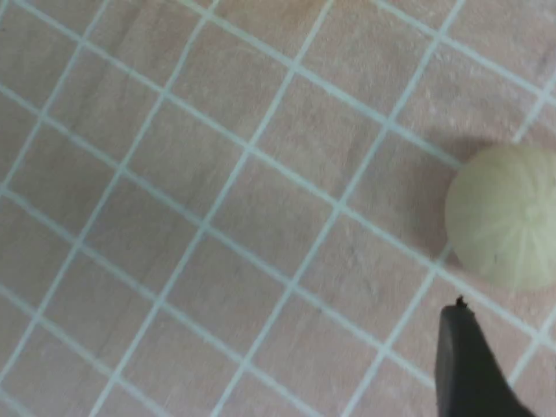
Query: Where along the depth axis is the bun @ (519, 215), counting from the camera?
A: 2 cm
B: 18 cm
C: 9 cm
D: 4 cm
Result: B
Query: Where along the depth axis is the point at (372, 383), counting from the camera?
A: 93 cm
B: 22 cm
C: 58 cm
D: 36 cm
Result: B
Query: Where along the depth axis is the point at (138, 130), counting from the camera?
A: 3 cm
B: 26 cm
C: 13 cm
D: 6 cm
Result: B
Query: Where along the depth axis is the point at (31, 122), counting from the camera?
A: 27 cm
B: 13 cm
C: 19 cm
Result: A
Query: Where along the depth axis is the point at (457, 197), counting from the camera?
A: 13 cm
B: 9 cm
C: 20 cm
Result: C
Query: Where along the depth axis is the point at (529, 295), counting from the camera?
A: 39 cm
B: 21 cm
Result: B
